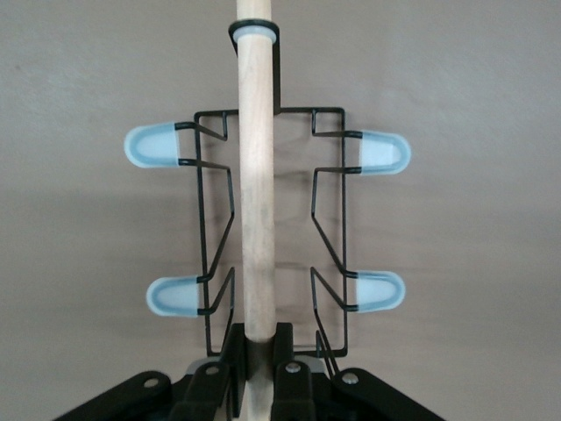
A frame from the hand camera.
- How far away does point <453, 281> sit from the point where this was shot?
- ~32.7 cm
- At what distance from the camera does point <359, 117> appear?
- ~30.1 cm
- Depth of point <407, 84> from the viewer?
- ~29.5 cm
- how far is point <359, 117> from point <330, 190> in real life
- ~7.0 cm
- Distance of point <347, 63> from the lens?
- ~29.3 cm
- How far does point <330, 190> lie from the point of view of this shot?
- ~31.3 cm
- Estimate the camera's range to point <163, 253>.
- ~32.7 cm
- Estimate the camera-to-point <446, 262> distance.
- ~32.4 cm
